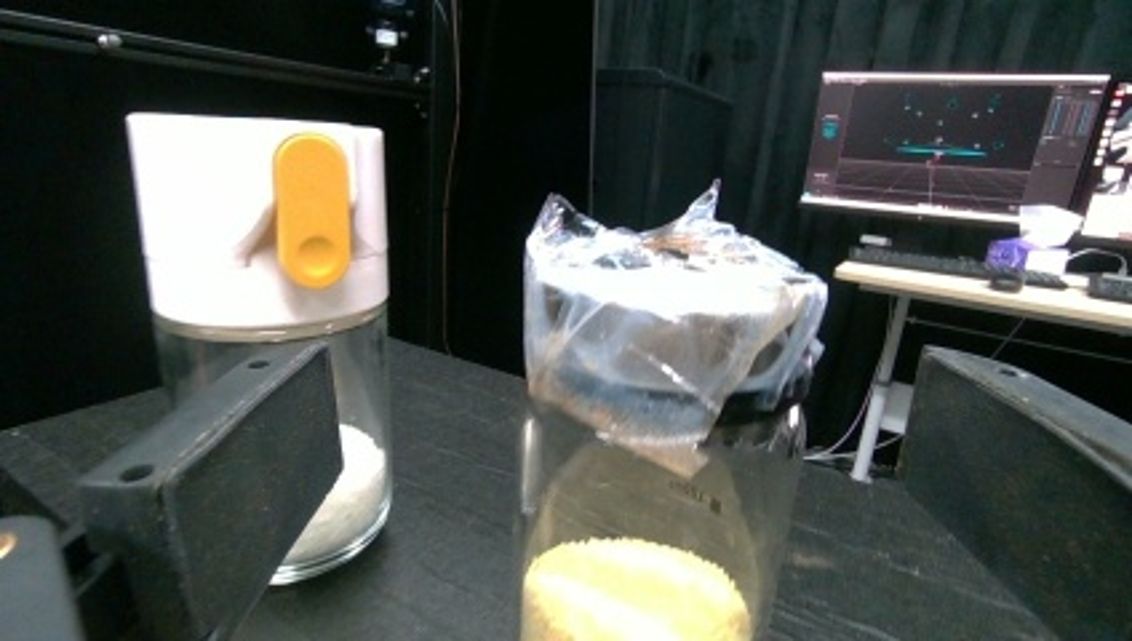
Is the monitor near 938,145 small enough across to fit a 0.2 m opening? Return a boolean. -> False
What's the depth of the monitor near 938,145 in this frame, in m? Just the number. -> 1.44
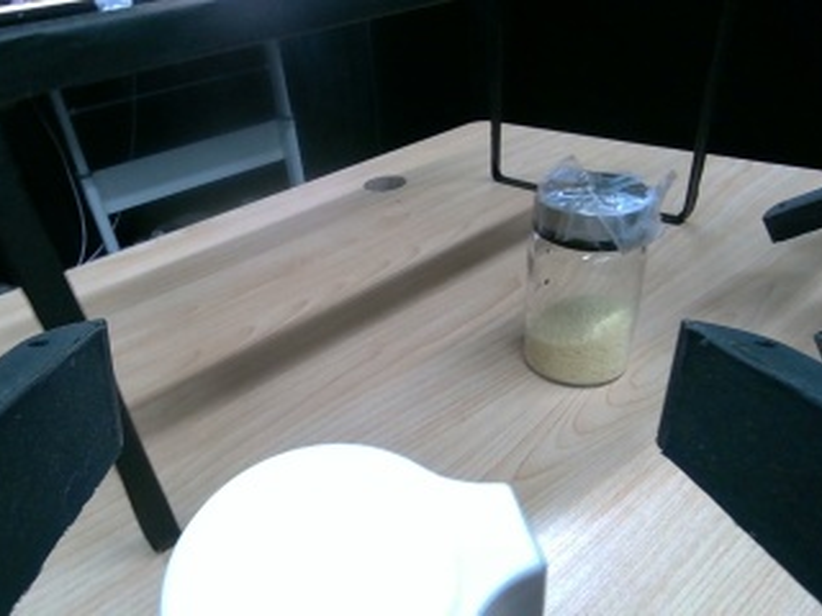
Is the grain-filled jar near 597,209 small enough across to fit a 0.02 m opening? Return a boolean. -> False
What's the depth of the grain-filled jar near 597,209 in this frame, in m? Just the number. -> 0.26
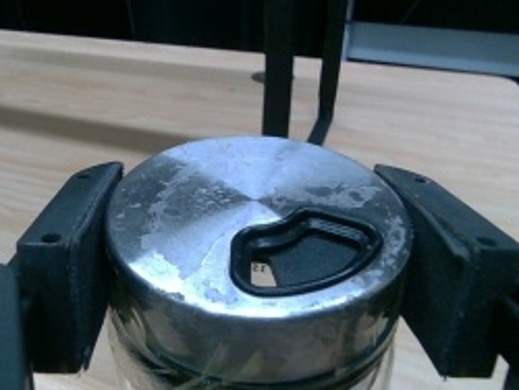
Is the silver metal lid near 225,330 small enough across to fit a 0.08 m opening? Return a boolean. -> True
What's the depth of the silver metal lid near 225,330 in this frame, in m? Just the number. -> 0.06
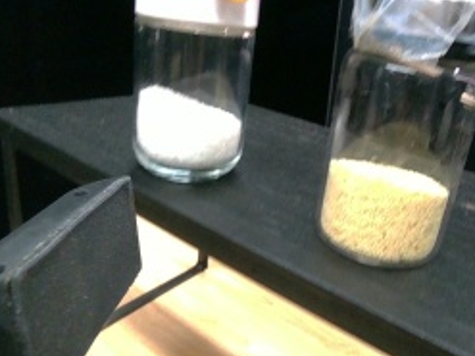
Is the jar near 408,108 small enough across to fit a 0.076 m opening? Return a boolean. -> True
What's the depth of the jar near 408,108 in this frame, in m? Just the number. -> 0.15
